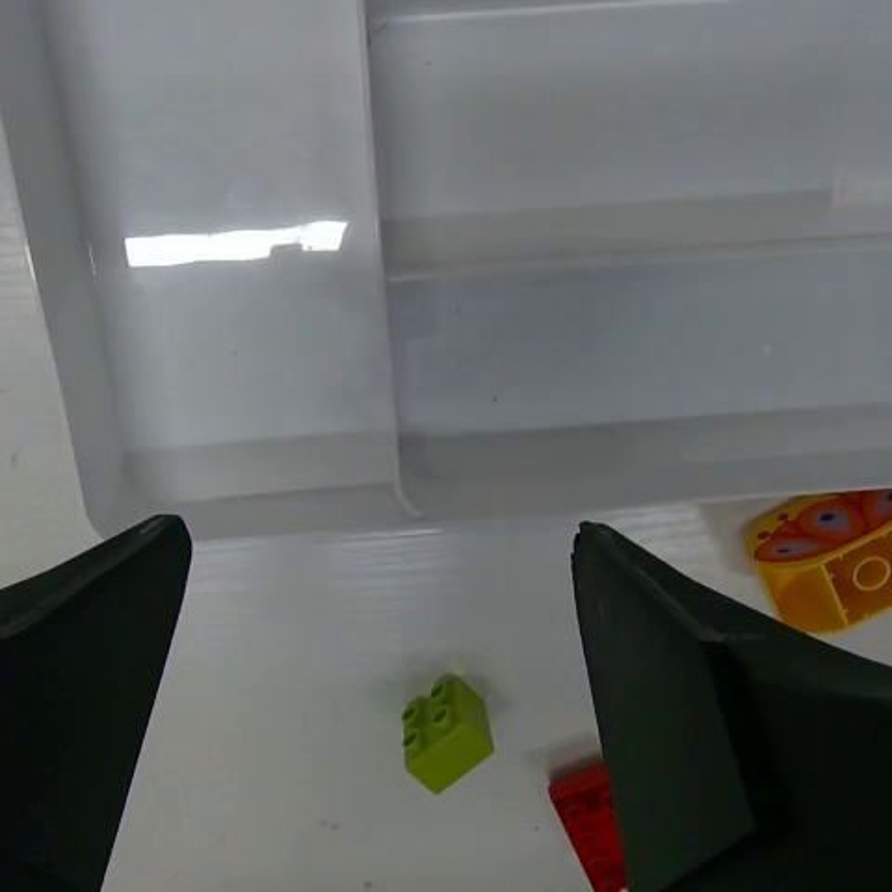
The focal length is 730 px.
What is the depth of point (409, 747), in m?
0.290
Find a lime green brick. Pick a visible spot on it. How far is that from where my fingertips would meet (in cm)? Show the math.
Where the fingertips would meet: pixel (371, 534), depth: about 14.9 cm
Lime green brick: pixel (448, 731), depth: about 28.6 cm
Forward = object depth - fingertip depth = 28.6 - 14.9 = 13.7 cm
Right of the fingertips: about 2.5 cm
Down from the fingertips: about 9.3 cm
Distance = sqrt(forward^2 + right^2 + down^2) = sqrt(13.7^2 + 2.5^2 + 9.3^2) = 16.7 cm
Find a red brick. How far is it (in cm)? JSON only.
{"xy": [591, 822], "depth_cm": 31.5}
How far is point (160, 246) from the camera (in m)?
0.250
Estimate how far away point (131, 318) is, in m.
0.258
